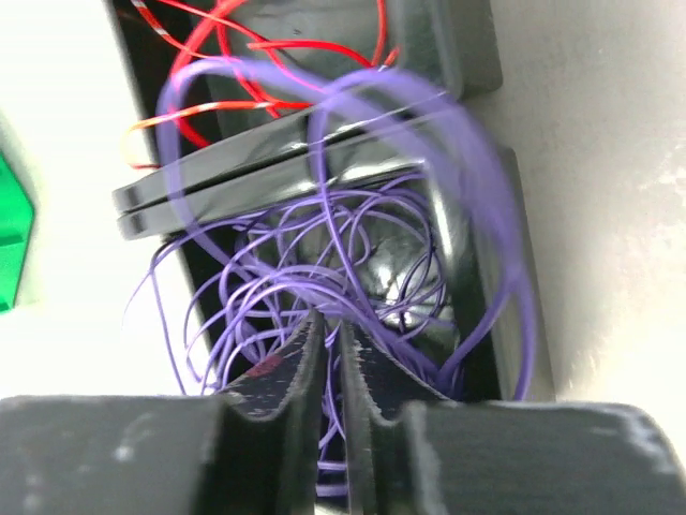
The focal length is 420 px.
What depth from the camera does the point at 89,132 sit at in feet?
1.020

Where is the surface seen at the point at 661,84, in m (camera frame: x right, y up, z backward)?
(0.092, 0.051, -0.120)

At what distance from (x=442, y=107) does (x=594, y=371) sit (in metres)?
0.122

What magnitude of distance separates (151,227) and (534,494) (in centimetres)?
14.6

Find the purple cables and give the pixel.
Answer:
(322,268)

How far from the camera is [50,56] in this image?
31.4 centimetres

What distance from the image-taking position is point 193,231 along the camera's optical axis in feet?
0.451

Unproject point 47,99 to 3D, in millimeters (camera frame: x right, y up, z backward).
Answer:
(-239, 131, -335)

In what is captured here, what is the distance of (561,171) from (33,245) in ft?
1.636

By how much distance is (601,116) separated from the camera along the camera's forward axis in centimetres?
13.0

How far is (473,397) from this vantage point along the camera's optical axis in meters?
0.106

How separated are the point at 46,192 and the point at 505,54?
1.349ft

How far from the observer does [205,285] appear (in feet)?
0.674

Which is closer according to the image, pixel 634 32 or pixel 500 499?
pixel 500 499

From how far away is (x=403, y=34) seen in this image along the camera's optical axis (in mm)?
81

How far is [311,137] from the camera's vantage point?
100 millimetres

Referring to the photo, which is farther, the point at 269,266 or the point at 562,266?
the point at 269,266

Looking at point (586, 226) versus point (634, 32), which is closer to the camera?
point (634, 32)
